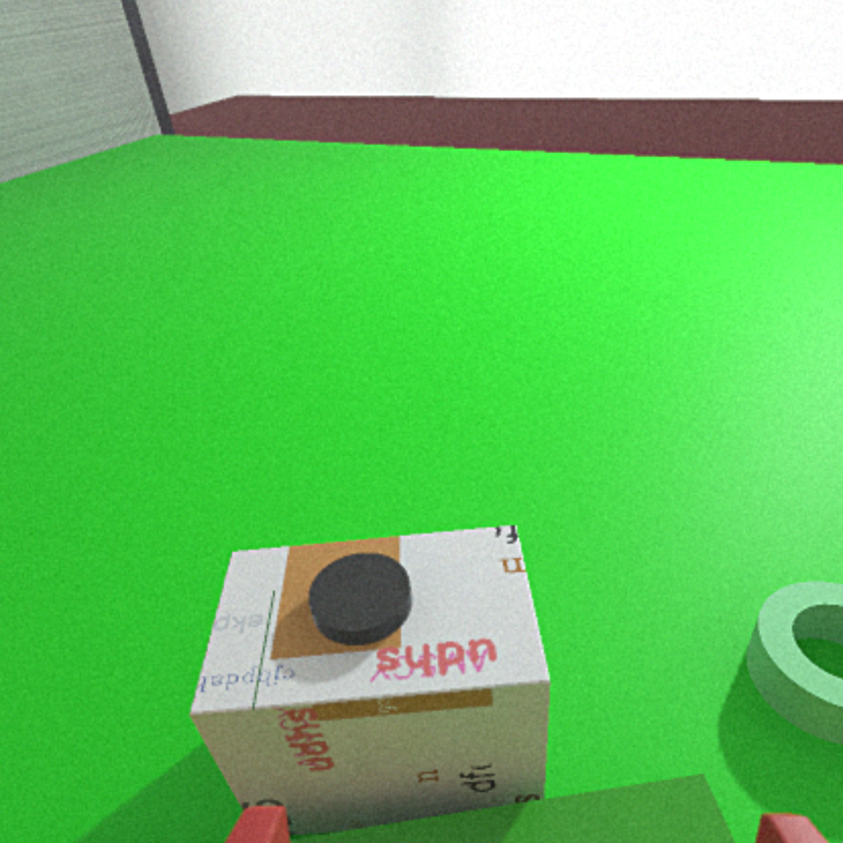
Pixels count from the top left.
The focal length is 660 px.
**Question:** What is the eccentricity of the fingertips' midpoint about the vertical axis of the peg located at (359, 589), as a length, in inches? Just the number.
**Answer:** 3

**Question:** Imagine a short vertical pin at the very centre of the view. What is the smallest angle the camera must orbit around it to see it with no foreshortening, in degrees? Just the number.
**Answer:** 34

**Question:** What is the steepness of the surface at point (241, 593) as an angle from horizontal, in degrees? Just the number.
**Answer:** 0

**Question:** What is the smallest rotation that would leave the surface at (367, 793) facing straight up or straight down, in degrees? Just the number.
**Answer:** 90

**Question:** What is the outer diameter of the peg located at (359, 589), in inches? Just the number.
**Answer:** 1

